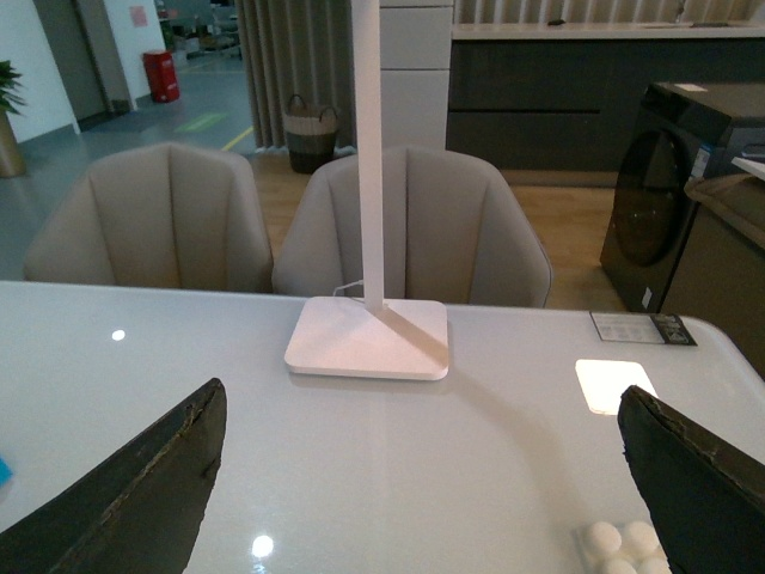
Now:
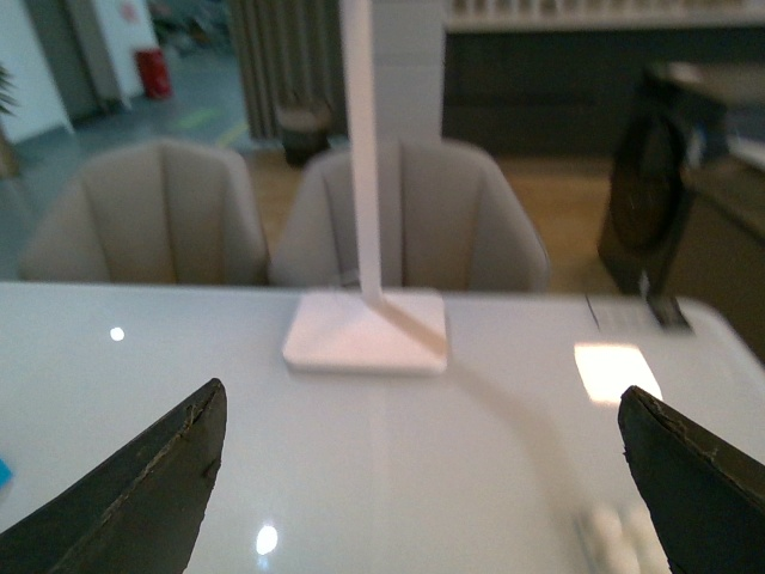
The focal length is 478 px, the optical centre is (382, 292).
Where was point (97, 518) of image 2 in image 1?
on the gripper
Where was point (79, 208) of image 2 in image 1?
[85, 209]
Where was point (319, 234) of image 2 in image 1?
[323, 240]
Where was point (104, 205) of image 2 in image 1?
[110, 206]
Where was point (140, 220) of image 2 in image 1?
[145, 222]
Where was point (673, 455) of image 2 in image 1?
on the gripper
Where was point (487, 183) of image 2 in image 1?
[491, 192]
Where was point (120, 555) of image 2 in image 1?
on the gripper
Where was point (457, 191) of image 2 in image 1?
[461, 200]
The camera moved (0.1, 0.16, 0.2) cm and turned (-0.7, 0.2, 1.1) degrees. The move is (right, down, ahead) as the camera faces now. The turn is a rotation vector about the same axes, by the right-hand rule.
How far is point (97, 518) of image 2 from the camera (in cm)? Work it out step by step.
In image 1: it moves with the camera, so can't triangulate
Depth ≈ 6.3 cm
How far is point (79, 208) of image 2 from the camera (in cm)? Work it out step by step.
In image 1: (85, 209)
Lens distortion: small
Without the rotation = (85, 209) rotated by (0.7, -0.2, -1.1) degrees = (80, 209)
Parallax in x = 80 − 79 = 1 px, too small to triangulate
Depth ≈ 93.7 cm
